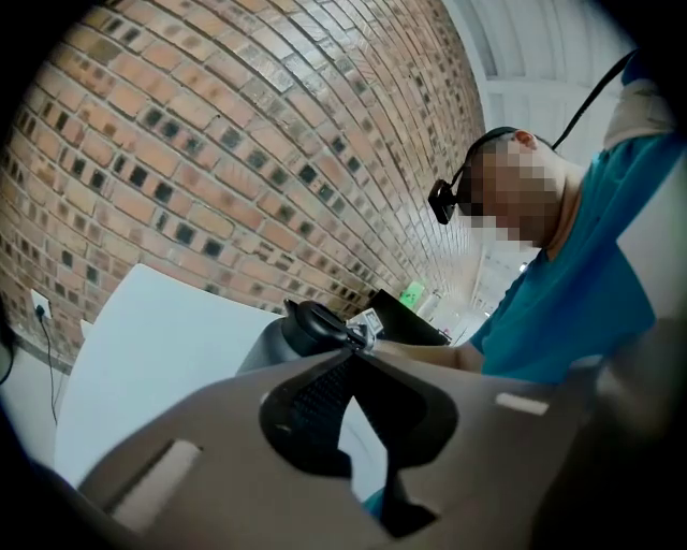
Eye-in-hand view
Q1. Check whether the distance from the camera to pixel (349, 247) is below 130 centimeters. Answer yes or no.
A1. yes

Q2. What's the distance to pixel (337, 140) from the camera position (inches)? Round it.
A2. roughly 15 inches

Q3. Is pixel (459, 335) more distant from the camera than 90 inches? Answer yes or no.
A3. yes

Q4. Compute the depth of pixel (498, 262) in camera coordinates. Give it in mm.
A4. roughly 2572 millimeters

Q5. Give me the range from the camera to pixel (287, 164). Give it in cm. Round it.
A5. roughly 35 centimeters

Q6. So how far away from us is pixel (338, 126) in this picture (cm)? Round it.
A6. roughly 36 centimeters

